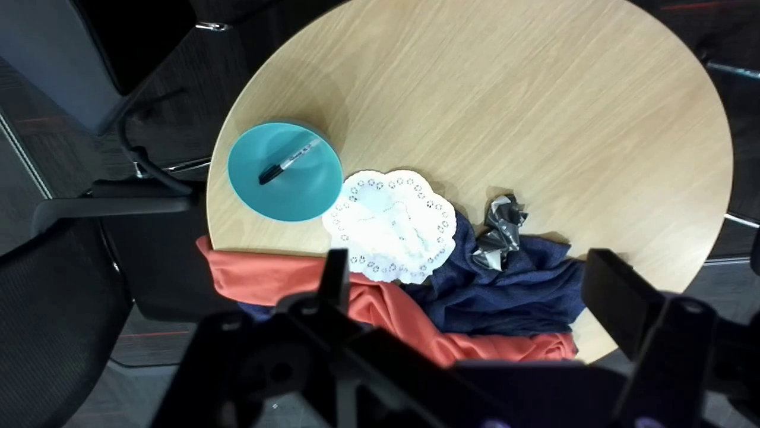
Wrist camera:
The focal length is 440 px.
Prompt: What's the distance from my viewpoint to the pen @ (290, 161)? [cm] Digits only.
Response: 65.3

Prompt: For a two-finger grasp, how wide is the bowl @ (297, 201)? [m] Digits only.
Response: 0.172

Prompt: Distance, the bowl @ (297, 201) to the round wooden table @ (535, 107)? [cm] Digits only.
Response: 39.7

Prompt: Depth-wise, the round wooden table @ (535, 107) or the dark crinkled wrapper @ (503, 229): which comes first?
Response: round wooden table

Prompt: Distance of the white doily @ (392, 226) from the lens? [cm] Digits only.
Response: 77.8

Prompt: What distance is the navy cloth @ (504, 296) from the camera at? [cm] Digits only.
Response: 83.8

